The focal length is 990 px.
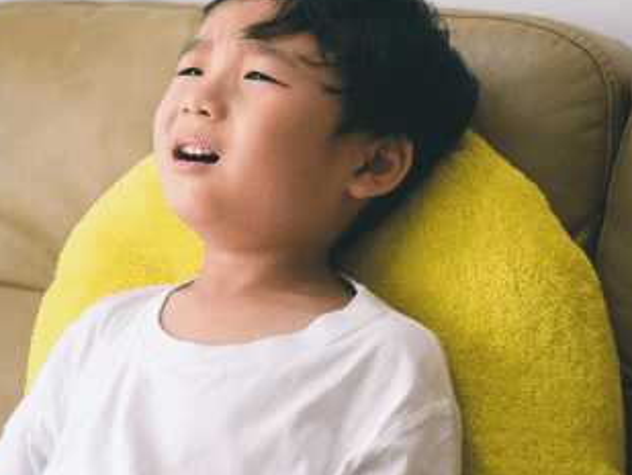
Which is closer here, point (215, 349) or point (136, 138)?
point (215, 349)

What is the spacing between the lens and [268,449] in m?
0.78

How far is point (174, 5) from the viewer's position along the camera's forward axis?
1223mm

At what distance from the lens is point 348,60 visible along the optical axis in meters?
0.85

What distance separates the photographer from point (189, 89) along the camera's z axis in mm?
851

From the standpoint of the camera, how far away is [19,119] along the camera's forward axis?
1247 millimetres

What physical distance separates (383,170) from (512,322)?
17cm

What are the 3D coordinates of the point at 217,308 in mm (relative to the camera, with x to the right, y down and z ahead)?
(-88, 63, 883)

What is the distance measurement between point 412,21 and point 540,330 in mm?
293

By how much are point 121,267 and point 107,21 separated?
38 cm

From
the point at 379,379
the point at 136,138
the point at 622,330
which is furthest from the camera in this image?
the point at 136,138

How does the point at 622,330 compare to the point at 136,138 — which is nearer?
the point at 622,330

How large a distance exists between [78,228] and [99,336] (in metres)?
0.18

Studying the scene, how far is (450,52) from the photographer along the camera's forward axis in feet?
3.06

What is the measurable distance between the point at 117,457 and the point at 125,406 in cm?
5

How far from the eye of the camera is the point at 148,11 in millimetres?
1224

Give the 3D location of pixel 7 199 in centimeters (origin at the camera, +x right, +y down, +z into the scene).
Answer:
(-40, -5, 125)

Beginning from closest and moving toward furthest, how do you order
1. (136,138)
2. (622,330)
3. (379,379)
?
(379,379) → (622,330) → (136,138)

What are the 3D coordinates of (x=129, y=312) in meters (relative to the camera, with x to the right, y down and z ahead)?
(-0.18, 0.07, 0.96)

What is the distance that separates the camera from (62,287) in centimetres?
105

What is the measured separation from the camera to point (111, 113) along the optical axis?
1183 mm

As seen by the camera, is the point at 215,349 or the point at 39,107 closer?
the point at 215,349

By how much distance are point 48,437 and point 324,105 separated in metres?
0.41
